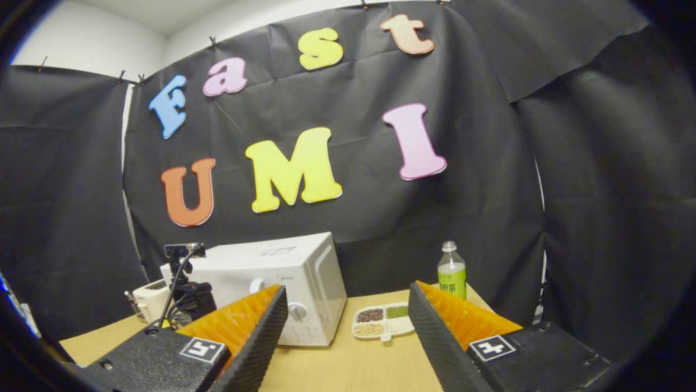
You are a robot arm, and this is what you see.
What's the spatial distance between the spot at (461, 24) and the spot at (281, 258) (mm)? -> About 1254 mm.
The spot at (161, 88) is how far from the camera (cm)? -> I'd estimate 91.8 cm.
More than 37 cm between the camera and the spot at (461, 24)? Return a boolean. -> true
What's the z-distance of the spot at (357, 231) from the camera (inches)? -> It's roughly 33.3 in from the lens.
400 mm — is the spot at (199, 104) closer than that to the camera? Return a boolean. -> false
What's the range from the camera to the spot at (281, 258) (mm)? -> Maybe 497 mm.
